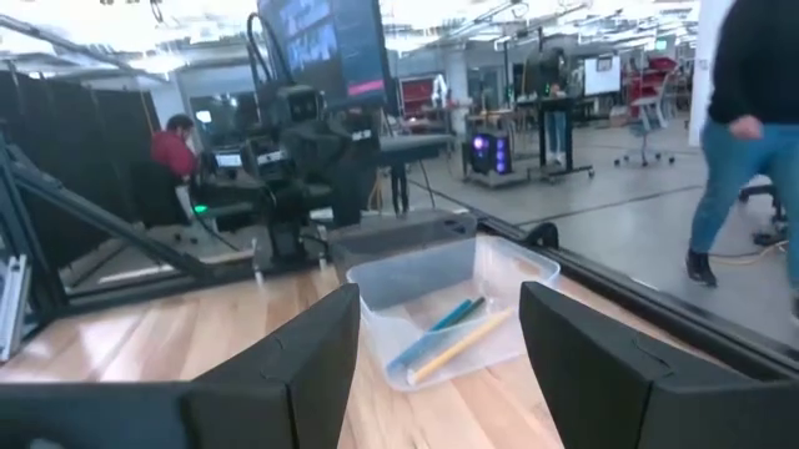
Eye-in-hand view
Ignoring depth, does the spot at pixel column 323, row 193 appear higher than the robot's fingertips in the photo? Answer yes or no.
yes
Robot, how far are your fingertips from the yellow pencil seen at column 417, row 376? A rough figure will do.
29 centimetres
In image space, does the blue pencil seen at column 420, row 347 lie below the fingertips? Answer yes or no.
yes
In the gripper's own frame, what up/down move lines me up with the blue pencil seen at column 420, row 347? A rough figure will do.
down: 17 centimetres
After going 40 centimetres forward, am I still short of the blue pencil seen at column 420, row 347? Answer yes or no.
no
